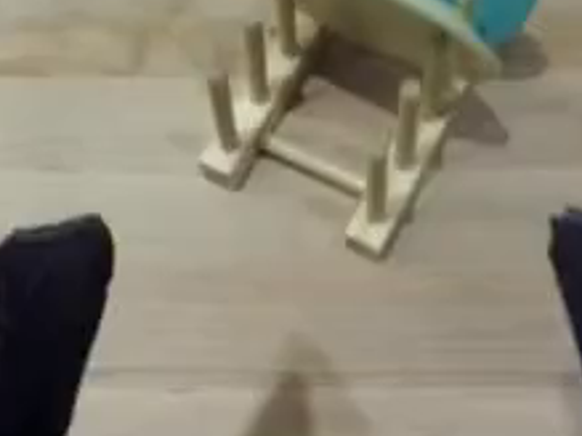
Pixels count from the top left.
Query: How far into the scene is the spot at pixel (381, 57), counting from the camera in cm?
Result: The spot at pixel (381, 57) sits about 42.9 cm away.
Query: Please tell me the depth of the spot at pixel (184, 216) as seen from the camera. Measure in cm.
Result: Approximately 40.6 cm.
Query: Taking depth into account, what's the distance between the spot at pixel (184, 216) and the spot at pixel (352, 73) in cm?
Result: My estimate is 9.8 cm.
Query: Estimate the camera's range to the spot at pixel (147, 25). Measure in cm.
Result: The spot at pixel (147, 25) sits about 44.3 cm away.
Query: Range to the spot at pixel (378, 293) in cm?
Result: Roughly 39.0 cm from the viewpoint.
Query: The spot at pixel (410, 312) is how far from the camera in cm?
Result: It's about 38.6 cm away.
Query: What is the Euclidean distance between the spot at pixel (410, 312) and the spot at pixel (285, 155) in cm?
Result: About 8.3 cm.
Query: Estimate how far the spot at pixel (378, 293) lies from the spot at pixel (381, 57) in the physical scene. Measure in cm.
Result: Approximately 10.9 cm.
